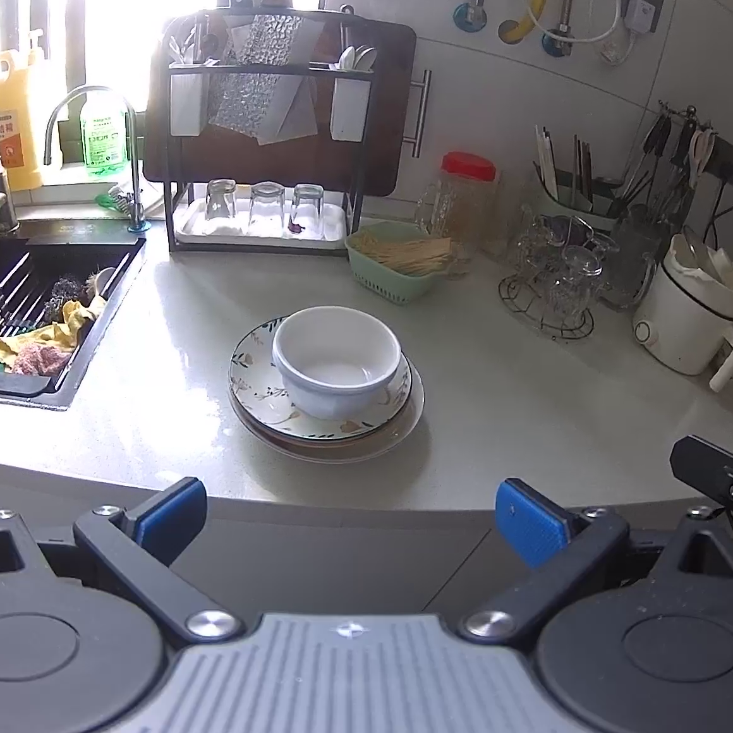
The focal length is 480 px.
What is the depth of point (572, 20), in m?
0.558
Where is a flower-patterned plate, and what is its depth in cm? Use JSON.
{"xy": [251, 369], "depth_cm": 48.4}
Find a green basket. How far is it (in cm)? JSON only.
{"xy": [399, 260], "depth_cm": 63.7}
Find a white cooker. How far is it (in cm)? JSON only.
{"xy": [688, 318], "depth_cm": 59.3}
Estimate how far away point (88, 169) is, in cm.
77.5
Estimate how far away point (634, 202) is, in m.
0.766
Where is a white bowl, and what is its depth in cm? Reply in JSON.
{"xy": [336, 361], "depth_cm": 49.6}
